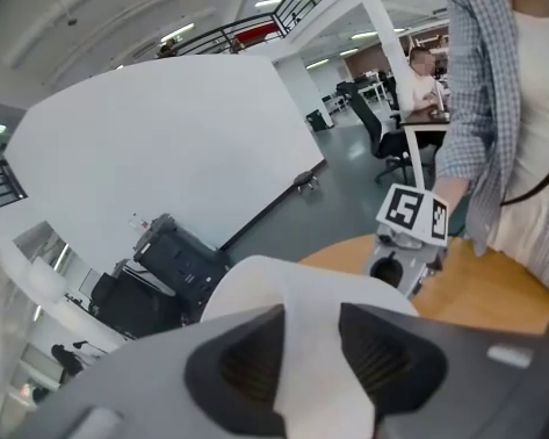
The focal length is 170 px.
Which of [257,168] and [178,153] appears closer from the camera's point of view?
[178,153]

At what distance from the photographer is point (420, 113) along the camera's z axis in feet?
2.803

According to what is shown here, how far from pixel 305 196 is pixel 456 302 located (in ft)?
7.223

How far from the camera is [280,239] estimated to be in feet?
6.562

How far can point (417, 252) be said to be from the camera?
18.4cm

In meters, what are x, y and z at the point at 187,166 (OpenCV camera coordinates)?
(-1.072, -0.634, 2.045)

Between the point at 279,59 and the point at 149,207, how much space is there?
4.050 metres

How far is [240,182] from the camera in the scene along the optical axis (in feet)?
7.772

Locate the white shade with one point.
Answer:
[279,285]

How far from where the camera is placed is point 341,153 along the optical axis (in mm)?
2788

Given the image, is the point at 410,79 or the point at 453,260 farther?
the point at 410,79

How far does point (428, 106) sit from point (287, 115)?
1905 millimetres

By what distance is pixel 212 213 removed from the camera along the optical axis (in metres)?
2.320

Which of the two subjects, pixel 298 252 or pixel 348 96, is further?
pixel 298 252

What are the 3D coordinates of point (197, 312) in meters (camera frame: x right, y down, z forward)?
(-0.917, 1.068, 1.867)

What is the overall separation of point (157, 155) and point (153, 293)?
5.059 ft

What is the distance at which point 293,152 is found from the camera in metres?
2.562

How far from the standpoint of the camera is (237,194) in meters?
2.391
